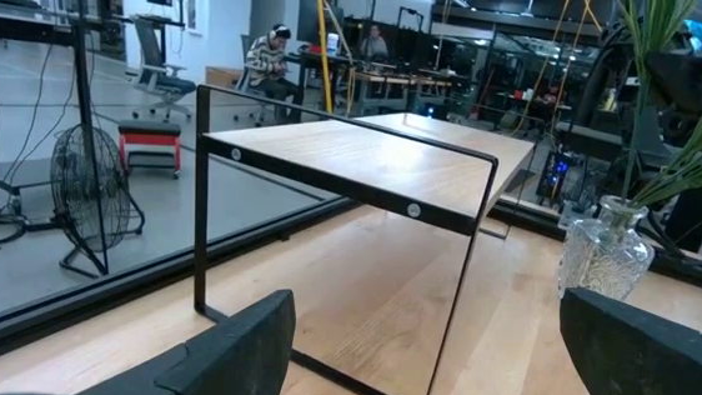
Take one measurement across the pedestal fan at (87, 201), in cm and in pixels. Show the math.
True span: about 33.8 cm
Opposite edges: (54, 205), (130, 196)
Apparent span = sqrt((130 - 54)^2 + (205 - 196)^2) = 77 px
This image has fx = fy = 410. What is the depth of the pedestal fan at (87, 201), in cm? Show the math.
Depth = focal length * true span / apparent span = 410 * 33.8 / 77 = 180.0 cm
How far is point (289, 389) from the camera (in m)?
0.278
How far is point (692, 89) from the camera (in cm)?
38.5
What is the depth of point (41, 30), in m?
1.989
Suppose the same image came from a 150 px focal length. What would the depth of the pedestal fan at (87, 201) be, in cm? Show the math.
Depth = focal length * true span / apparent span = 150 * 33.8 / 77 = 65.8 cm
